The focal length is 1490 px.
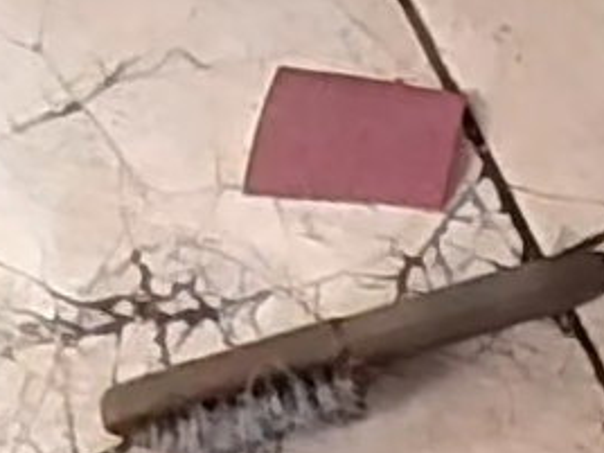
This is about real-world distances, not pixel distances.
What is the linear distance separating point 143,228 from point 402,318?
151 millimetres

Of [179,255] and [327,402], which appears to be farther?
[179,255]

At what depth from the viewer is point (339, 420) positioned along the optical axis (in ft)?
2.19

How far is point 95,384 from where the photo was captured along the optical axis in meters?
0.71

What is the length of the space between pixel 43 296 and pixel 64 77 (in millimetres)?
121

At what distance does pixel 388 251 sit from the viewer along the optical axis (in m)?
0.71

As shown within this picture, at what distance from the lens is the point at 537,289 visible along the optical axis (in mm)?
676

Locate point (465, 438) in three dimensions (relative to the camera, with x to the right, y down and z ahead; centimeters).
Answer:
(7.4, 9.6, 67.1)

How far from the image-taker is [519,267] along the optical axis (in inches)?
26.66

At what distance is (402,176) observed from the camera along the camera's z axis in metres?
0.73

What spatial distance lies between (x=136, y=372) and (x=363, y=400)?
0.376ft

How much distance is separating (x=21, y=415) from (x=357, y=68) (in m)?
0.24

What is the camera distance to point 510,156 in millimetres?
725

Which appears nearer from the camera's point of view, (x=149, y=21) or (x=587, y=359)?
(x=587, y=359)

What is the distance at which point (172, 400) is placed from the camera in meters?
0.67

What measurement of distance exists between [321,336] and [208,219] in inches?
4.07

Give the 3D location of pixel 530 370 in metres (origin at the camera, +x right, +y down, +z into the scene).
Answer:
(0.105, 0.067, 0.679)

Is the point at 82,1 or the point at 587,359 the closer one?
the point at 587,359

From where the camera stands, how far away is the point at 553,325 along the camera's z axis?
0.69 meters

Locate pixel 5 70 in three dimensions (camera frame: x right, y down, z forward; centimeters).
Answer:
(-15.3, -8.1, 79.0)

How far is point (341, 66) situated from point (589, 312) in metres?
0.18
